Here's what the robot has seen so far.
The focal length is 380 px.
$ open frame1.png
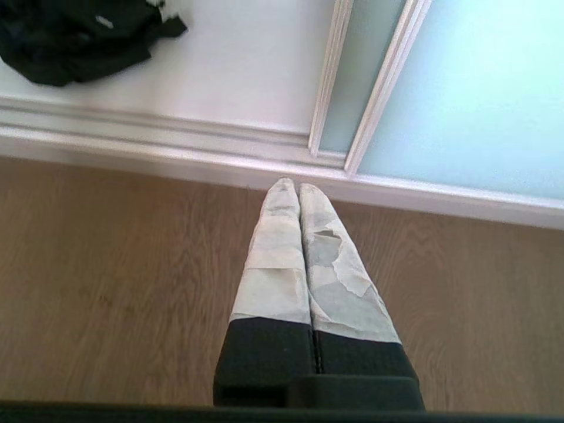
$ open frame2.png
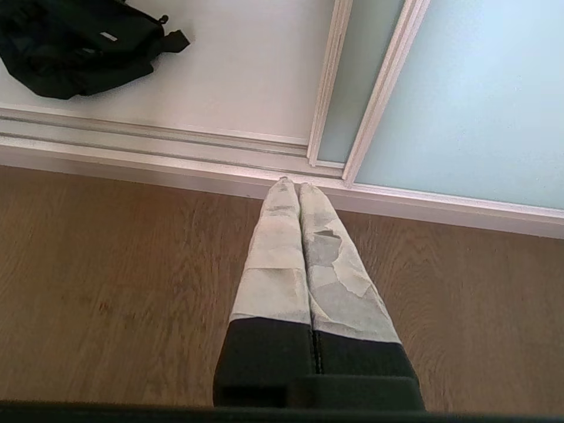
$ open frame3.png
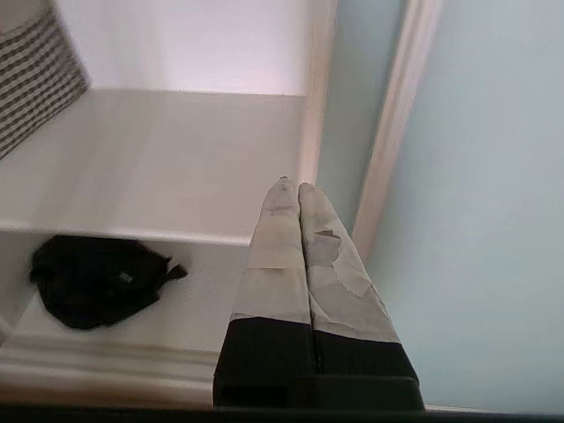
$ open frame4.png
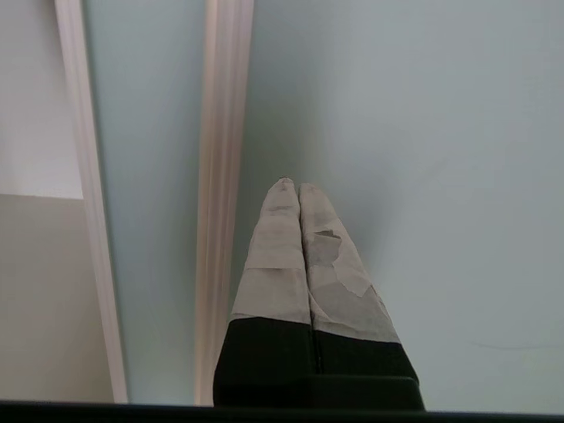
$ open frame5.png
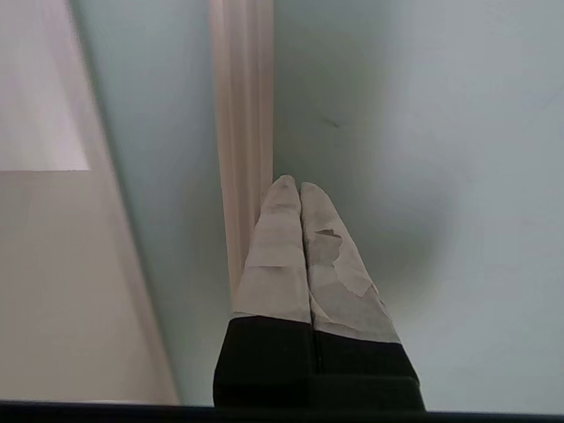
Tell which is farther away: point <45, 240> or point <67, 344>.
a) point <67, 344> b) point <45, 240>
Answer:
b
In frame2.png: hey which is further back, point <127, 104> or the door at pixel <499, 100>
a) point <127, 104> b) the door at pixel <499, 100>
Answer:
a
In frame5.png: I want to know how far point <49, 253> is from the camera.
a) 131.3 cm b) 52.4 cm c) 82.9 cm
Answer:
b
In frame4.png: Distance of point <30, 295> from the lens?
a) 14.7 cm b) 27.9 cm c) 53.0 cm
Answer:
c
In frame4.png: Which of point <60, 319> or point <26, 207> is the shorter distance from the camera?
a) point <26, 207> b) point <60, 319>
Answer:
b
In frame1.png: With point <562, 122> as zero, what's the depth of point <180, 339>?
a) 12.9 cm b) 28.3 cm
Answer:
a
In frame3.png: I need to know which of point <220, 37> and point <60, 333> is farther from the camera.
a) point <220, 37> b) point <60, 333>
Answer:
b
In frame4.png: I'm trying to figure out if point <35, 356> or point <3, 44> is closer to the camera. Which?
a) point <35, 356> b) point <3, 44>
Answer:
a
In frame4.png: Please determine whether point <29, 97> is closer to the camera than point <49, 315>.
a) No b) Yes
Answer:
a
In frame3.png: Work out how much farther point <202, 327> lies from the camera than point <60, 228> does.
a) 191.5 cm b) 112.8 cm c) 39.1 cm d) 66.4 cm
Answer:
c
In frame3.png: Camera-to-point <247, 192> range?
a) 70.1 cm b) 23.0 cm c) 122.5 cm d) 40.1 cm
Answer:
a
